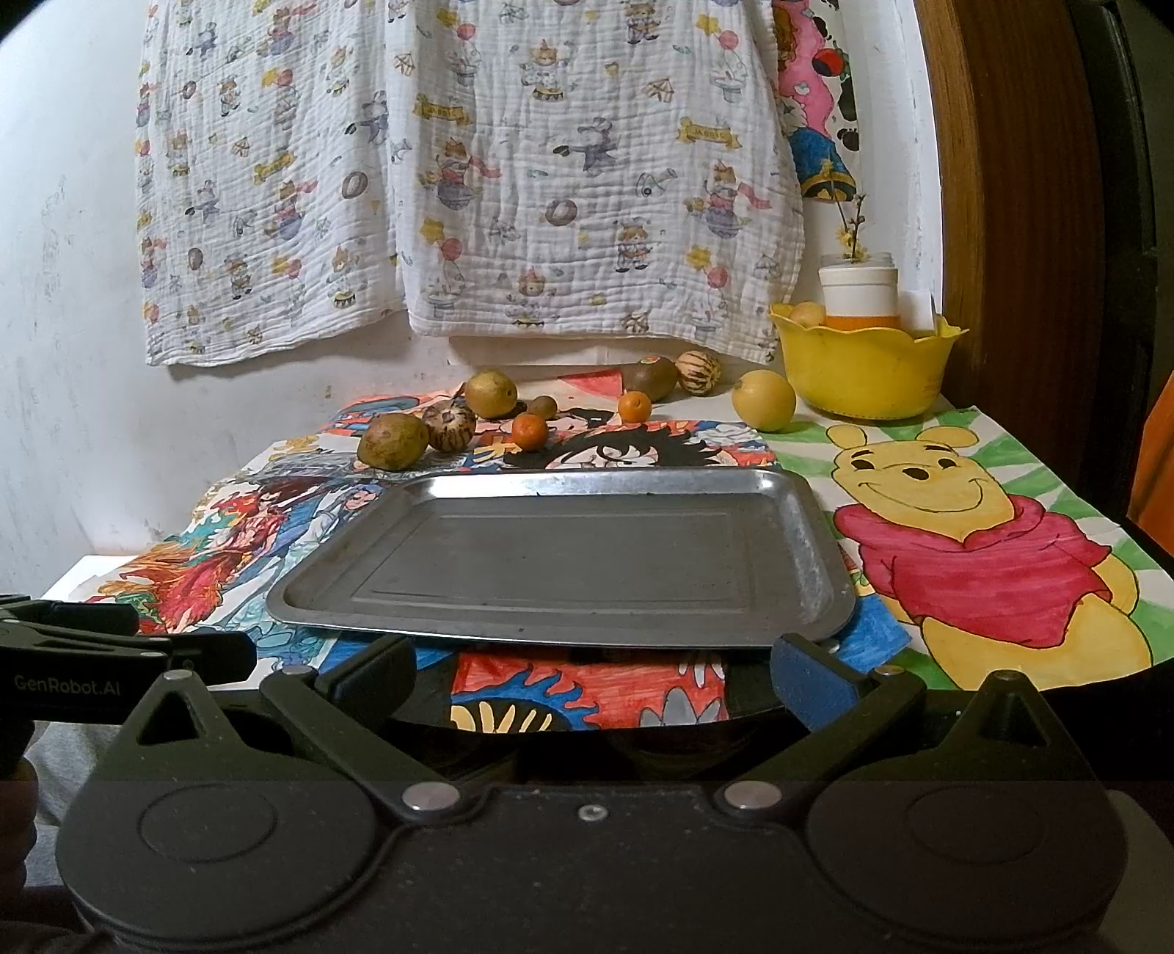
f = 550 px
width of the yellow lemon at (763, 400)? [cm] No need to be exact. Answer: 6 centimetres, roughly.
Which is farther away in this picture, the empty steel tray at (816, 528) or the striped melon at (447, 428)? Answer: the striped melon
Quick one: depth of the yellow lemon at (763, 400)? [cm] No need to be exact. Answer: Approximately 47 centimetres.
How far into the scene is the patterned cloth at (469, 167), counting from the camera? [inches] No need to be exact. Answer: Depth: 21 inches.
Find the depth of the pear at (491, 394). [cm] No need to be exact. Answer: The camera is 57 centimetres from the pear at (491, 394).
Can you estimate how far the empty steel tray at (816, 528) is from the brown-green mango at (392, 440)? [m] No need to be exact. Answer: ~0.35 metres
